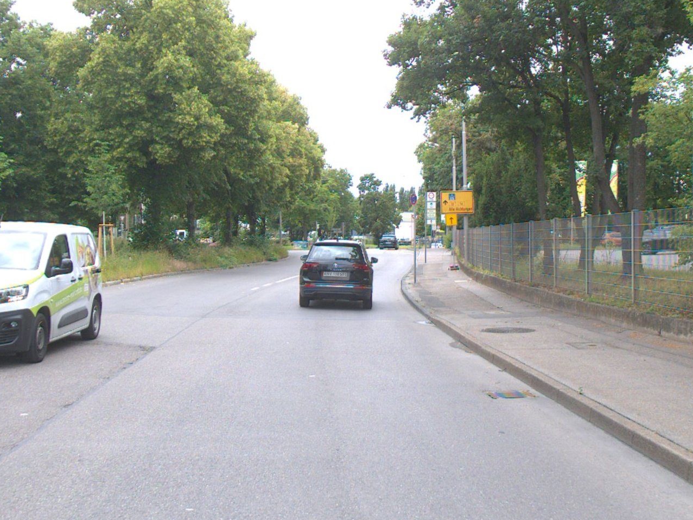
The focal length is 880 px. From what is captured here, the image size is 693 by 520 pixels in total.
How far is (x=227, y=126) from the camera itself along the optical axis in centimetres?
4062

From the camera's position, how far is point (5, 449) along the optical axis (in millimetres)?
6576

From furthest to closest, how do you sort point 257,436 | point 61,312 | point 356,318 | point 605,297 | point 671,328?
point 356,318, point 605,297, point 671,328, point 61,312, point 257,436

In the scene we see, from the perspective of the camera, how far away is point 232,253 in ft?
170

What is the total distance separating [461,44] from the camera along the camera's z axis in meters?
20.9

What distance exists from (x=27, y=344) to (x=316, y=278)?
10.0m

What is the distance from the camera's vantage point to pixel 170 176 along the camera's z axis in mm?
48792

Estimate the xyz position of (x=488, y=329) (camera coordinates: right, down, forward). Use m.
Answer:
(2.41, 1.12, 15.04)

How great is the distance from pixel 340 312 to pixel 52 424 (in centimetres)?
1249

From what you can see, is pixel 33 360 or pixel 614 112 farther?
pixel 614 112

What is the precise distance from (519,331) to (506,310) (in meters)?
4.53

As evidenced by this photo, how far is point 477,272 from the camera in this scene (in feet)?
107

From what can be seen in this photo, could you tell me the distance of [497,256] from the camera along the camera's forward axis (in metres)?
28.3

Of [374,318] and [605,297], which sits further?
[374,318]

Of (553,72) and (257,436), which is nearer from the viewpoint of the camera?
(257,436)

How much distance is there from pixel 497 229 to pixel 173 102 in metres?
18.0

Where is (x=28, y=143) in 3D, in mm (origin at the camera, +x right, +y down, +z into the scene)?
(-15326, -5378, 41771)

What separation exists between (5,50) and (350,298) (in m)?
29.3

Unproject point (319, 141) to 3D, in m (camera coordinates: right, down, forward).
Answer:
(-2.23, -9.43, 73.30)

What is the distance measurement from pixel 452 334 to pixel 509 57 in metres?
10.3

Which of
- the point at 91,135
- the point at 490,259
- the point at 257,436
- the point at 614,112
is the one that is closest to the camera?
the point at 257,436

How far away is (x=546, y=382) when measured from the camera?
962 centimetres

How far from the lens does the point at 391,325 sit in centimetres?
1708
